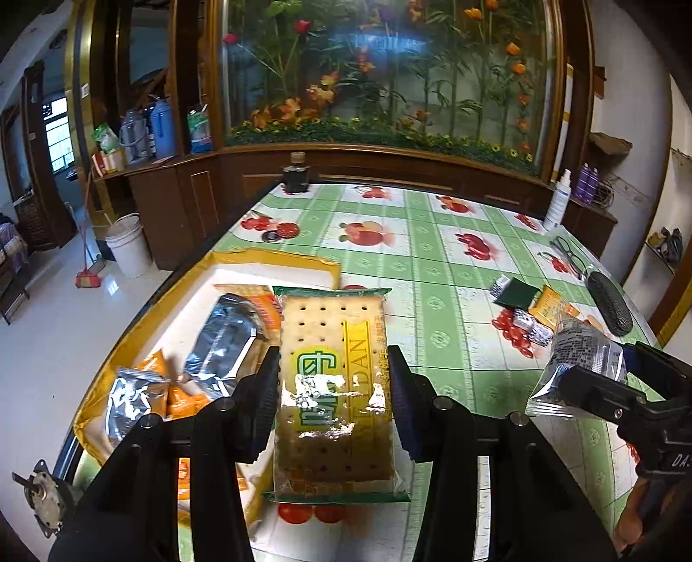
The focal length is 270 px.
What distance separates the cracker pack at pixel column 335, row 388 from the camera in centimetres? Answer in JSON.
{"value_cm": 10.2}
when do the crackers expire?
I can't tell from the photo when the crackers expire.
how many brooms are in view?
There's one broom, over on the left.
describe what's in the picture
A gripper holds a clear pack of crackers over a table with a green and white fruit-print cloth, with a yellow-edged tray of snack packets on the left, another gripper holding a silvery packet on the right, and a flower-decorated glass panel behind.
